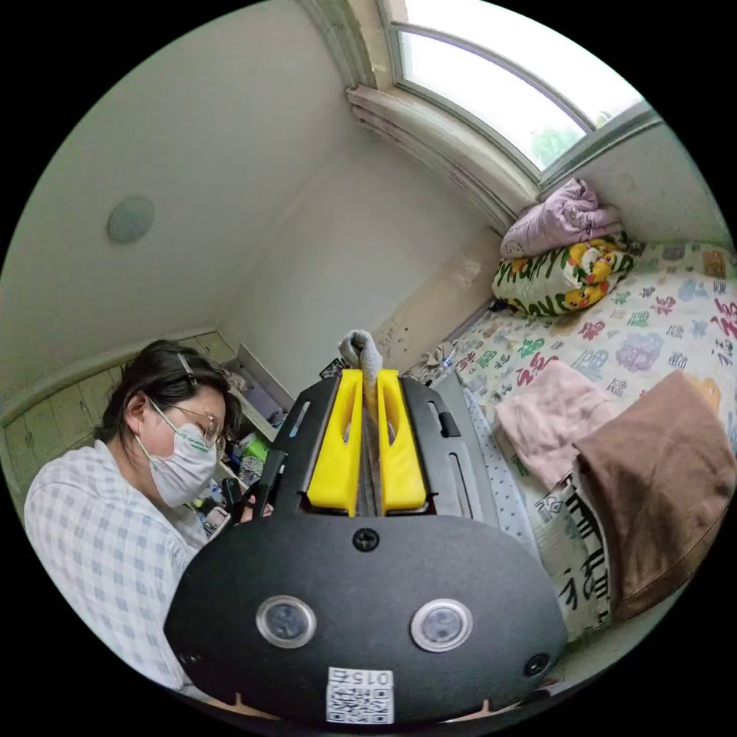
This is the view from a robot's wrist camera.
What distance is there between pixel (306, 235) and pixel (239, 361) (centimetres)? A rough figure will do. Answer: roughly 227cm
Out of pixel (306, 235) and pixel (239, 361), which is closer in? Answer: Pixel (306, 235) is nearer.
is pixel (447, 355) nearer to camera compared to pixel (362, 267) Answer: yes
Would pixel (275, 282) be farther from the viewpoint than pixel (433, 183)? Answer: yes
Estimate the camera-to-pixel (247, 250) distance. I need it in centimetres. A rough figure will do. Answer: That's 254cm.
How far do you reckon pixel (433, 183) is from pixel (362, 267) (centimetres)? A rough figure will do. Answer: Straight line: 155cm.
